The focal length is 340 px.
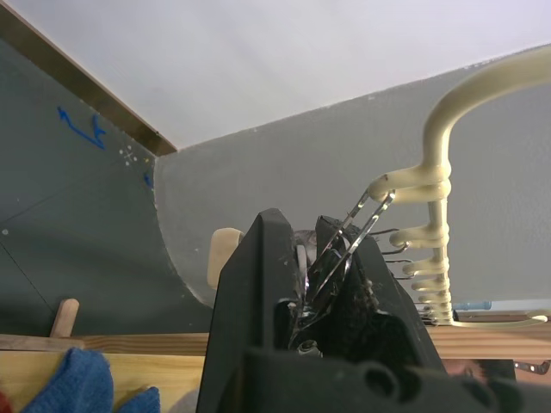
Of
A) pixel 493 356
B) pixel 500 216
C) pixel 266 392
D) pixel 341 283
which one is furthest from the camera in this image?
pixel 500 216

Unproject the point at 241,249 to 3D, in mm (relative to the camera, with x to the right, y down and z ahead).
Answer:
(-7, 9, 75)

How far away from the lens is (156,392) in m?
0.279

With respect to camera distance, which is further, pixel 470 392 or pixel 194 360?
pixel 194 360

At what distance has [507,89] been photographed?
75 millimetres

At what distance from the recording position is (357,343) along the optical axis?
66 mm

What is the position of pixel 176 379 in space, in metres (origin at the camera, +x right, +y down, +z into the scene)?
(-0.090, 0.154, 0.303)

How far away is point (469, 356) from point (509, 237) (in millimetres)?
347

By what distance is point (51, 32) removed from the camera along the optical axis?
775 mm

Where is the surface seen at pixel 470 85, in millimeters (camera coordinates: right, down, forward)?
(45, -28, 77)

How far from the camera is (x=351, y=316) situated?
68 millimetres

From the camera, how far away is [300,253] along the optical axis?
75 mm

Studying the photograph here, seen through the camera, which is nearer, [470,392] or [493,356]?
[470,392]

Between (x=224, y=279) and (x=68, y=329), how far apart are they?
91.2 cm

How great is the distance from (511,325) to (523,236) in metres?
0.315

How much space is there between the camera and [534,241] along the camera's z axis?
65.3cm

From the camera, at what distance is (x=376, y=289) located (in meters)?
0.066

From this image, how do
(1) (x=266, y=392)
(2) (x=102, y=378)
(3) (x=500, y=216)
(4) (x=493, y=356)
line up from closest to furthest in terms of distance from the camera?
1. (1) (x=266, y=392)
2. (2) (x=102, y=378)
3. (4) (x=493, y=356)
4. (3) (x=500, y=216)

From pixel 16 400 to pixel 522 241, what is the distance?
31.35 inches

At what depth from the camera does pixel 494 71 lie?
7.5 cm

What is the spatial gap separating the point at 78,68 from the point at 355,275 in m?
1.072

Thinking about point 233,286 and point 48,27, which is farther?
point 48,27

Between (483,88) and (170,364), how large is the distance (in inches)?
12.54
